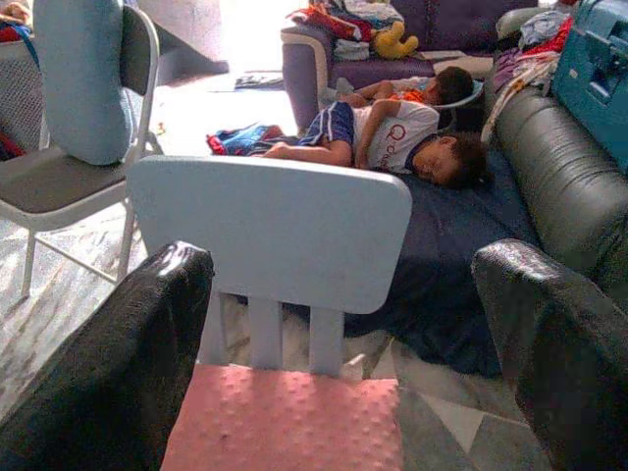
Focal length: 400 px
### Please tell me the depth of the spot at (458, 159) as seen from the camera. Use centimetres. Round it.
104

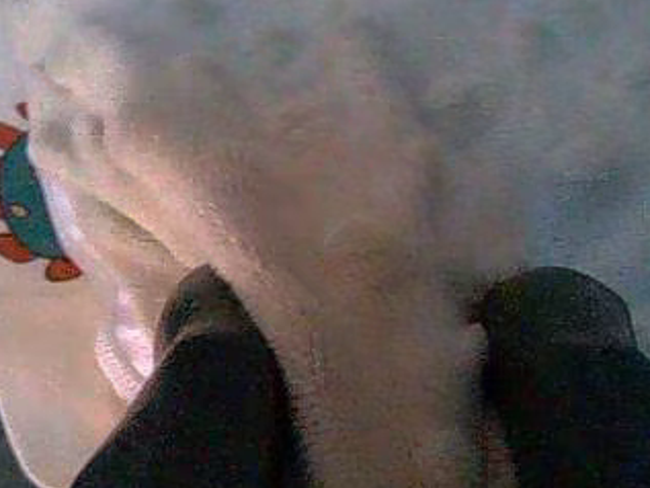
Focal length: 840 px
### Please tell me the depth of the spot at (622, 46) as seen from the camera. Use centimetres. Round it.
12

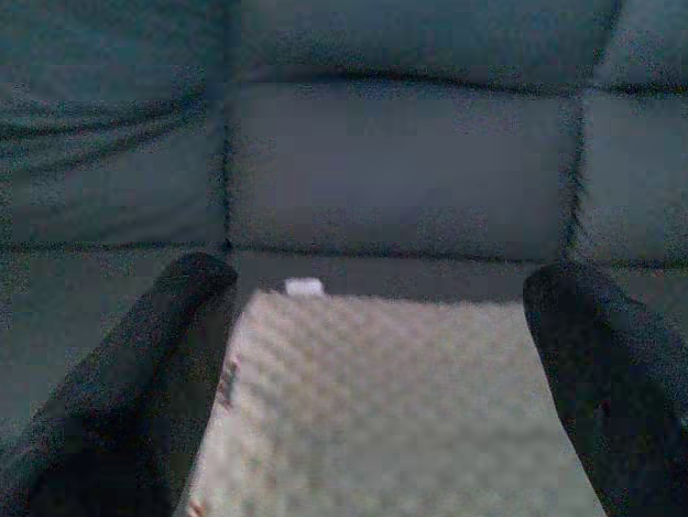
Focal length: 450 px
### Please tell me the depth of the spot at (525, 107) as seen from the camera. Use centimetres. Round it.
62

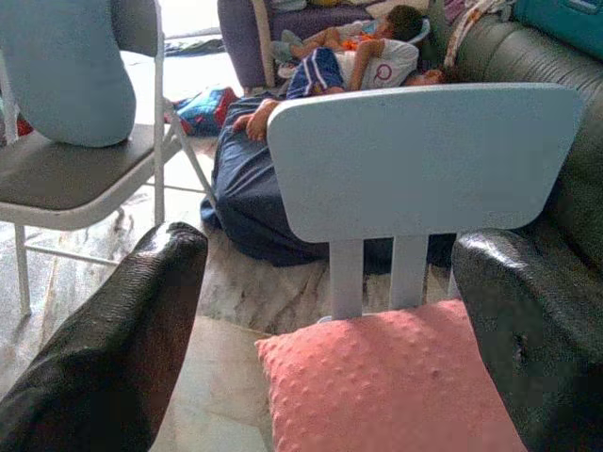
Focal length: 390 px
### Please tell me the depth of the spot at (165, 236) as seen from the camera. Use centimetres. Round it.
9

